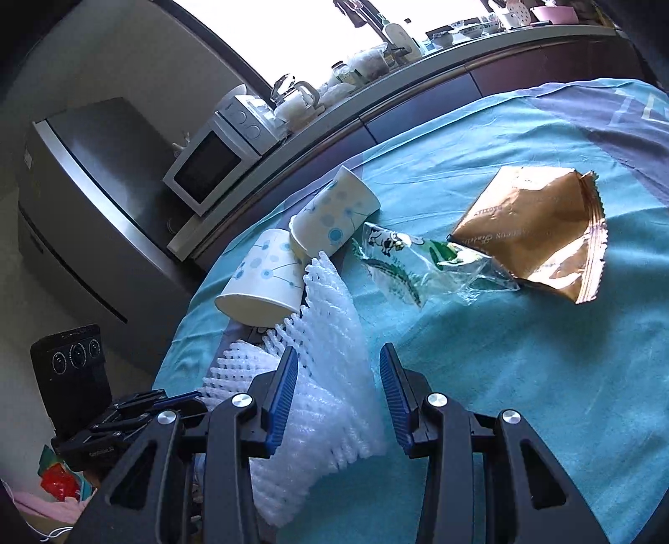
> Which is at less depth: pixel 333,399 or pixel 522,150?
pixel 333,399
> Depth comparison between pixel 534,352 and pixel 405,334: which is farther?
pixel 405,334
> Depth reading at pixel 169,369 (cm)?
34.8 cm
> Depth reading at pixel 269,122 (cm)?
75.4 cm
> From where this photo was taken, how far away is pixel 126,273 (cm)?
73.2 cm
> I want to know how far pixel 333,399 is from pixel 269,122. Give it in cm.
94.0 cm
